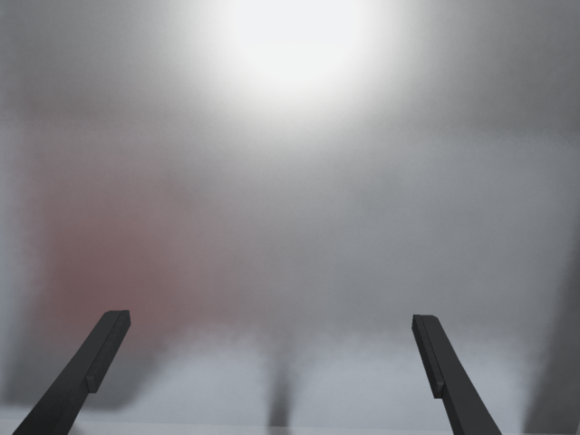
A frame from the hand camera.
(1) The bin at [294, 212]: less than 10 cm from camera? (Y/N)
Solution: N
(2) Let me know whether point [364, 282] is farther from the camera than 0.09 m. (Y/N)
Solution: Y
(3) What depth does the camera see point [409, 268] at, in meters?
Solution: ~0.193 m
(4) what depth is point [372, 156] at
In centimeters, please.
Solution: ~17.5 cm
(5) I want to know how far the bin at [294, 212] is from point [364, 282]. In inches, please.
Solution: ~1.5 in
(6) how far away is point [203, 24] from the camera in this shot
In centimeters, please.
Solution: ~15.9 cm
